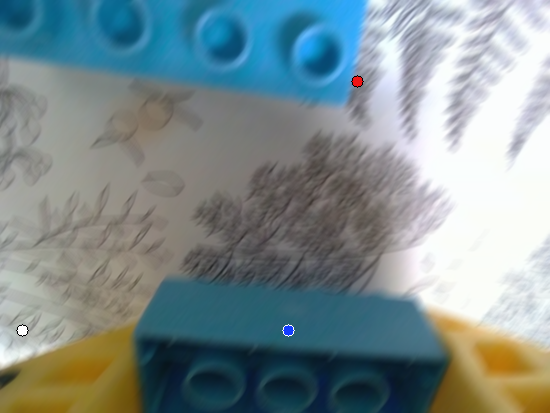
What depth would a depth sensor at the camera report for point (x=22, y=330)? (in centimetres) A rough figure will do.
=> Point (x=22, y=330) sits about 10cm away.
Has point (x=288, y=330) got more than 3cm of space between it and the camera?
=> Yes
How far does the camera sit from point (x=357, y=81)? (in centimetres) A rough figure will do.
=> It's about 8cm away.
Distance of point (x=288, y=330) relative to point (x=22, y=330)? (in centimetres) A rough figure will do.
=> I'd say 8cm.
